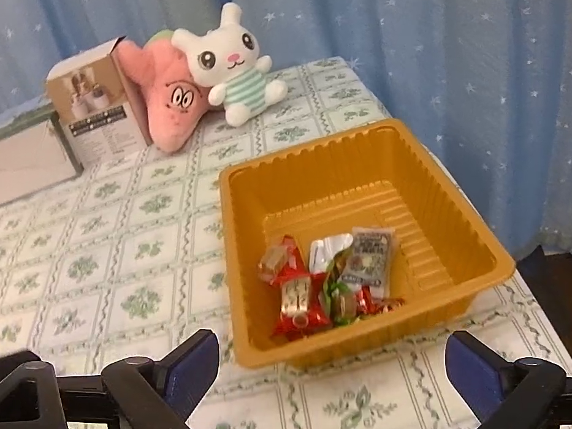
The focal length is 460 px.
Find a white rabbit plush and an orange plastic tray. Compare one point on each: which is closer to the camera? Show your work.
White rabbit plush: pixel (226, 63), depth ≈ 66.9 cm
Orange plastic tray: pixel (372, 176), depth ≈ 53.9 cm
Comparison: 53.9 < 66.9
Answer: orange plastic tray
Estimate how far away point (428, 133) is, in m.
1.064
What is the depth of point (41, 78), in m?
0.939
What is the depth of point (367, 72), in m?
0.964
